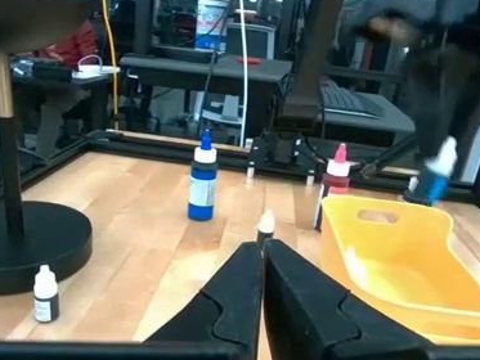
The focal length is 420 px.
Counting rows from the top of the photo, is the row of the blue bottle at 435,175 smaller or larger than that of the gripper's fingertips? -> Smaller
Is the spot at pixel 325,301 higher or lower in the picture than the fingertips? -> Lower
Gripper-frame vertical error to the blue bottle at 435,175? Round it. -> Down: 5 cm
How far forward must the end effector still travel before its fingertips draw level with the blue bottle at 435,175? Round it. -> About 20 cm
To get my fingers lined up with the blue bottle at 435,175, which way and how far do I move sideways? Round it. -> Right: 15 cm
